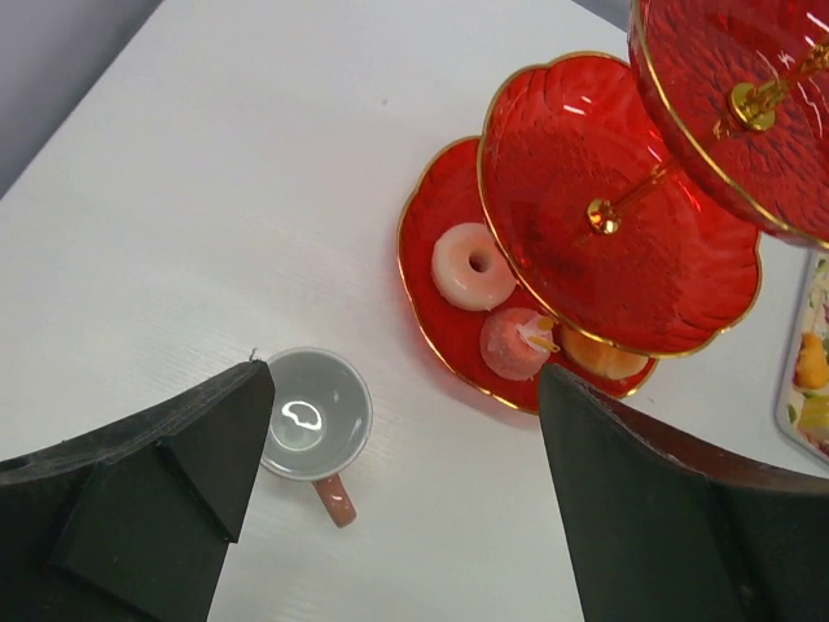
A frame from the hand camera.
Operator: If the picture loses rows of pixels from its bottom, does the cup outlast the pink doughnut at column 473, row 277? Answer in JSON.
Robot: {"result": "no"}
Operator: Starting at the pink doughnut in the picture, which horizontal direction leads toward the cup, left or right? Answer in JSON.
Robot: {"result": "left"}
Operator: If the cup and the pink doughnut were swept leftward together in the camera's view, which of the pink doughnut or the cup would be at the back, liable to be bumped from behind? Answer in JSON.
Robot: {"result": "the pink doughnut"}
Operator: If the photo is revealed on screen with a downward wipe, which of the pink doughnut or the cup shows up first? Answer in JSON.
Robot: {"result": "the pink doughnut"}
